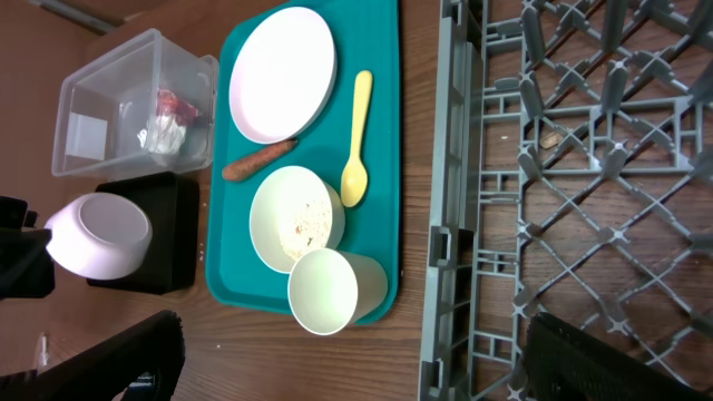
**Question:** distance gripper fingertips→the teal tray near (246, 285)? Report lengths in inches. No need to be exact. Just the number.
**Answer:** 17

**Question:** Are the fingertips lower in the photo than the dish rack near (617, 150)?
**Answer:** yes

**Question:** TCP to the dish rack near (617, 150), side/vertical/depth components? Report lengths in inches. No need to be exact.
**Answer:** right 6; up 0; forward 5

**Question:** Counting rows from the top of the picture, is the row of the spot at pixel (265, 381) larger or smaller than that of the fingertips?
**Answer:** larger

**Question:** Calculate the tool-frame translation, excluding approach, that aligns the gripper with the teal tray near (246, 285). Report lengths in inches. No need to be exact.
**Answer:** left 6; down 9

